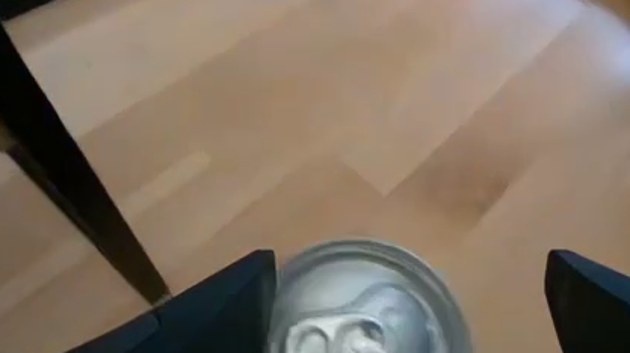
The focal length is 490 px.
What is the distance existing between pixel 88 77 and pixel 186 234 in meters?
0.119

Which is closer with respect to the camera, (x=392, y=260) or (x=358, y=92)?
(x=392, y=260)

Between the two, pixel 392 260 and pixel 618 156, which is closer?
pixel 392 260

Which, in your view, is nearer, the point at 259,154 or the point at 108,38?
the point at 259,154

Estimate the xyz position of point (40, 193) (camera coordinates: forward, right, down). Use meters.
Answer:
(0.259, -0.137, 0.009)

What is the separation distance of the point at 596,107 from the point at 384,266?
27.9 cm

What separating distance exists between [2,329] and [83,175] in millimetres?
133

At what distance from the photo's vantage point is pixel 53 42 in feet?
1.017

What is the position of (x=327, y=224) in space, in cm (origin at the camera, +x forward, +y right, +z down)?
(26.2, 0.7, 2.6)

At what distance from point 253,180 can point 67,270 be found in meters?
0.098

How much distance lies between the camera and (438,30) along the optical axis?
34.7 cm

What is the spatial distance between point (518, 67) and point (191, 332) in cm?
32.9

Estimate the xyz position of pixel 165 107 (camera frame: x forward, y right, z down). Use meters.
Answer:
(0.292, -0.085, -0.040)

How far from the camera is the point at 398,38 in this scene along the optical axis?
0.340m

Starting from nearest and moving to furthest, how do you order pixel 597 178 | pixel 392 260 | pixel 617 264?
pixel 392 260, pixel 617 264, pixel 597 178

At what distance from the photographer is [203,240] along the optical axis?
0.830ft

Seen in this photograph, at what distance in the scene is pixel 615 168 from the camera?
0.979 feet

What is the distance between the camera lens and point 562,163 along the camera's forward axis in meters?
0.297

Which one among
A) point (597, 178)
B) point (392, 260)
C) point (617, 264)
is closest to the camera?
point (392, 260)

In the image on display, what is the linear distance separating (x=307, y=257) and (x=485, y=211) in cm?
18.1

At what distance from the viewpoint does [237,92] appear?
30.3 centimetres

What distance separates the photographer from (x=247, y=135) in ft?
0.944

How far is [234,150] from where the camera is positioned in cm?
28.2
